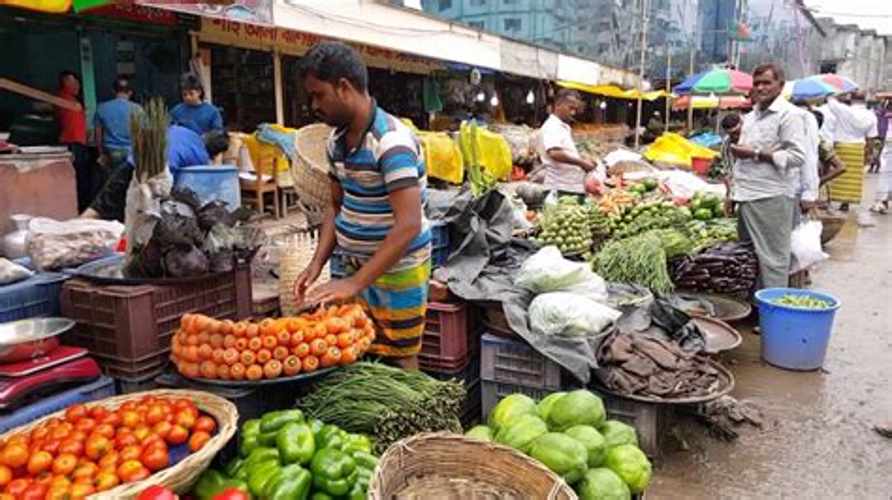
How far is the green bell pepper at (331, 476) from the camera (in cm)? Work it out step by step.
Edges: (334, 449), (334, 497)
Actual span ≈ 15.9 cm
Span in pixels = 497 - 449 = 48 px
Focal length ≈ 660 px
Distance from the camera = focal length × actual span / span in pixels = 660 × 15.9 / 48 = 218.6 cm
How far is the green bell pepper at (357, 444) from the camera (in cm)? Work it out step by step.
Edges: (341, 446), (373, 447)
Actual span ≈ 11.4 cm
Span in pixels = √((373 - 341)² + (447 - 446)²) = 32 px
Distance from the camera = focal length × actual span / span in pixels = 660 × 11.4 / 32 = 235.1 cm
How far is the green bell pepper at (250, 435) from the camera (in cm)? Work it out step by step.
Edges: (248, 420), (245, 456)
Actual span ≈ 13.5 cm
Span in pixels = √((248 - 245)² + (456 - 420)²) = 36 px
Distance from the camera = focal length × actual span / span in pixels = 660 × 13.5 / 36 = 247.5 cm
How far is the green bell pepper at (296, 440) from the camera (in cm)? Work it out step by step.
Edges: (301, 421), (301, 465)
Actual span ≈ 15.1 cm
Span in pixels = 465 - 421 = 44 px
Distance from the camera = focal length × actual span / span in pixels = 660 × 15.1 / 44 = 226.5 cm
